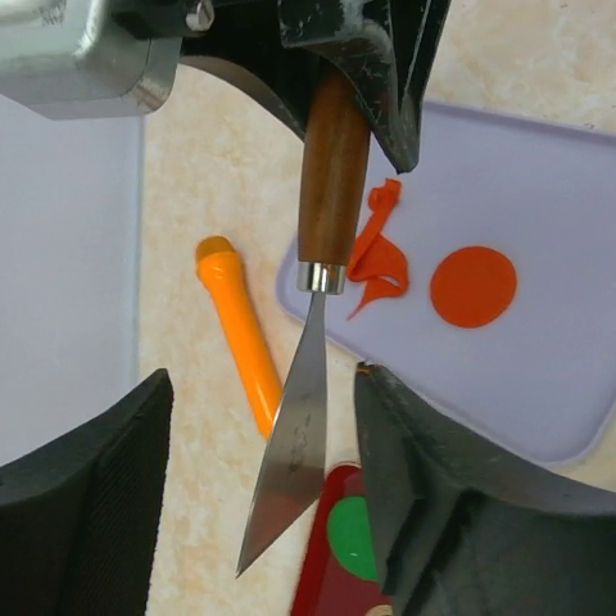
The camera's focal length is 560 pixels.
- Would it be wrong to say the pale lilac plastic board @ (601, 205) is in the left half of the picture?
[A] yes
[B] no
- [A]
- Where would you grab the pale lilac plastic board @ (601, 205), its left or right side, to pull it in toward the middle of the image?
[A] left
[B] right
- [A]
